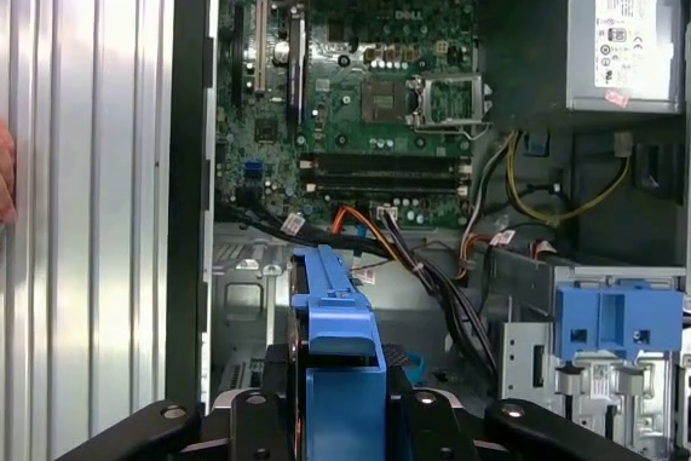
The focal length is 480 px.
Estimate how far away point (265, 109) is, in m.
0.45
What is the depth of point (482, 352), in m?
0.36
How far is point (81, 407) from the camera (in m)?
0.46
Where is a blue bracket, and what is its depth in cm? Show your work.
Location: (345, 393)
Endpoints: (310, 360), (382, 353)
Span in the image = √((382 − 310)² + (360 − 353)²) = 72 px
Physical span ≈ 2.0 cm
Depth = focal length × physical span / span in the image = 480 × 2.0 / 72 = 13.3 cm
